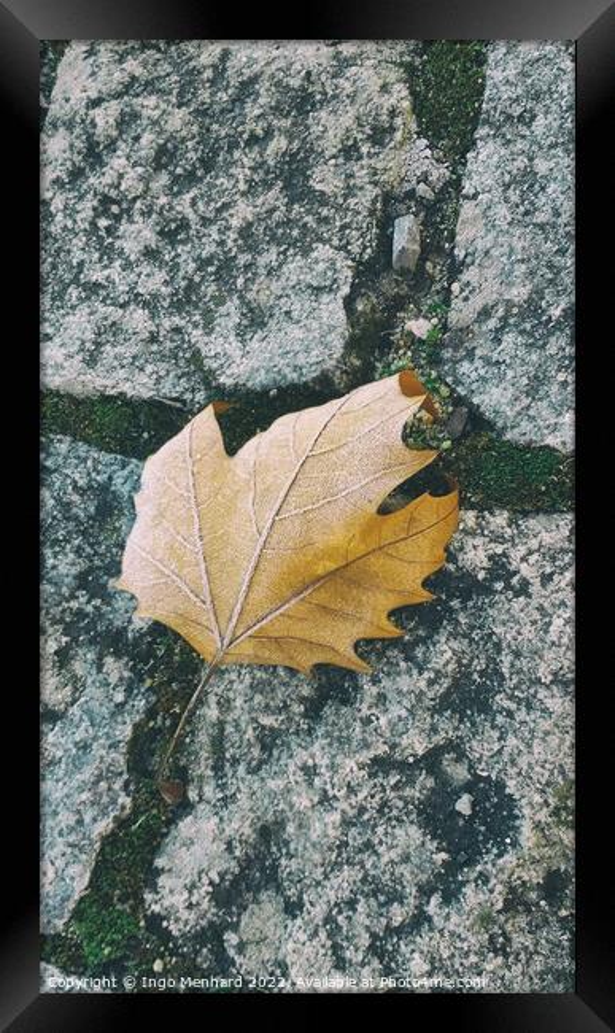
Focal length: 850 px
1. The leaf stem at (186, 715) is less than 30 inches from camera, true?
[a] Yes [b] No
[a]
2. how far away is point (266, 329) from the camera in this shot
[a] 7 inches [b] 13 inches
[b]
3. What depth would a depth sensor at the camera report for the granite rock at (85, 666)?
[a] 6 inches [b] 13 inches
[b]
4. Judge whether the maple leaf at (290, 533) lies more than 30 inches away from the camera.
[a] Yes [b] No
[b]
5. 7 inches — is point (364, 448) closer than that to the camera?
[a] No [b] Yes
[a]
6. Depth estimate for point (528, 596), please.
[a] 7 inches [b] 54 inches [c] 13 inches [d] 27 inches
[c]
